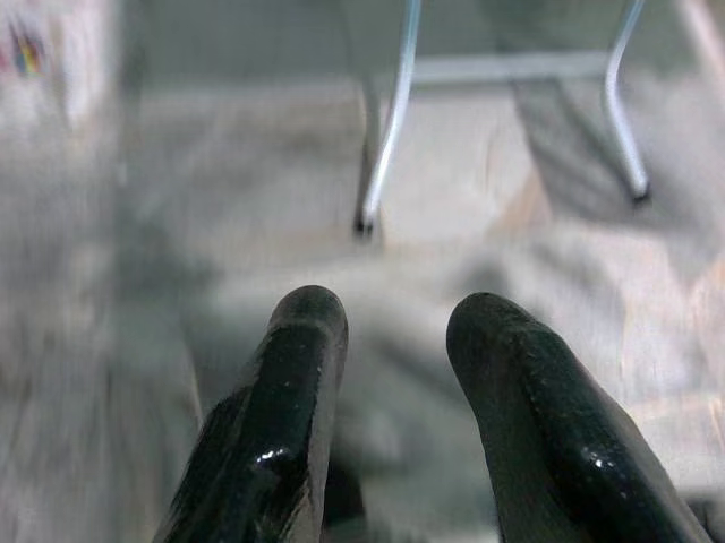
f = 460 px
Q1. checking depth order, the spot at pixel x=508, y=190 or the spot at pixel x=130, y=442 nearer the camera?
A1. the spot at pixel x=130, y=442

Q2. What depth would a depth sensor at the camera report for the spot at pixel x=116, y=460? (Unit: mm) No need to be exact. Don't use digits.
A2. six hundred ten millimetres

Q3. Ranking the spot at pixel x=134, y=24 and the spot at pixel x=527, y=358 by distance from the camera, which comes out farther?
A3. the spot at pixel x=134, y=24

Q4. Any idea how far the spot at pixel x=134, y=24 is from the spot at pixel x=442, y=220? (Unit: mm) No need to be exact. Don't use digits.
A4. six hundred sixty-four millimetres

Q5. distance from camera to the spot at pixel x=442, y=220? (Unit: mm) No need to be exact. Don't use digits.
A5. seven hundred seventy millimetres

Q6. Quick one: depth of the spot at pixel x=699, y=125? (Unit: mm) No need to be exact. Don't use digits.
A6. eight hundred ninety-seven millimetres

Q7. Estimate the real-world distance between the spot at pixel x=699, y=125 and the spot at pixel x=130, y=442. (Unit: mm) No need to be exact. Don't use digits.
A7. one thousand one hundred thirty-five millimetres

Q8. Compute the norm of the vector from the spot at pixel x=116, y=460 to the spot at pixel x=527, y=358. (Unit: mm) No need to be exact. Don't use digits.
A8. six hundred ninety-nine millimetres

